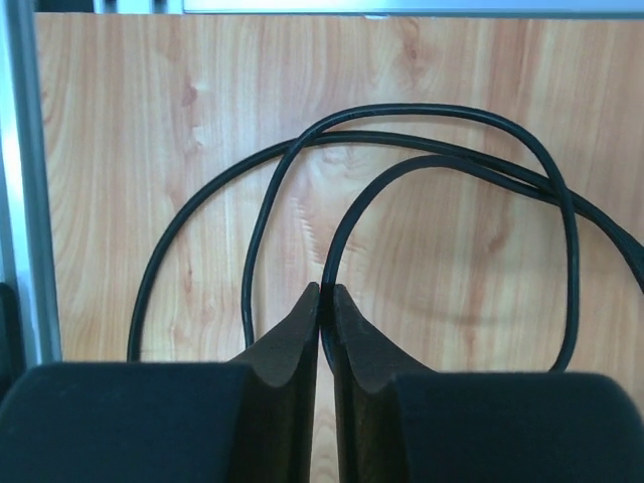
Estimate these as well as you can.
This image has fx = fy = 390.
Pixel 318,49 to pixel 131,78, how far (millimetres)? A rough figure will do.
105
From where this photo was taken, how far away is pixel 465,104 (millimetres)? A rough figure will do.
200
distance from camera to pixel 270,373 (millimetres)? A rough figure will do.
70
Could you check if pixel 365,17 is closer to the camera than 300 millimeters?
yep
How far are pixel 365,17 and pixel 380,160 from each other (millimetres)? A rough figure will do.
72
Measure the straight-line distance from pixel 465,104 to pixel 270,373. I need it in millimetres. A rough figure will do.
180
